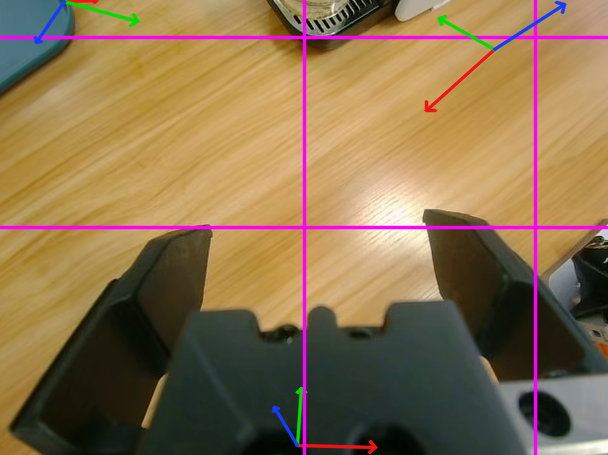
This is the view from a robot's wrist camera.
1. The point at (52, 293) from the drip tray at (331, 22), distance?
30.9 cm
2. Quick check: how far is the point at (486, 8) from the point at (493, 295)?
33.9 cm
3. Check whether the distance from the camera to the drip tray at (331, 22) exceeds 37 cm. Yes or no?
no
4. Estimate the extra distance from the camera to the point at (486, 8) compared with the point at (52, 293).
5.8 cm
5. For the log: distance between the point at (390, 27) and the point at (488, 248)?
27.2 cm
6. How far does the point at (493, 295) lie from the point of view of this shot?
7.5 cm
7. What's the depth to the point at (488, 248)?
8.1 cm
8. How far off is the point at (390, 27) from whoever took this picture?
27.6 cm
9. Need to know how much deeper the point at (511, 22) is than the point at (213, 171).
3.9 cm
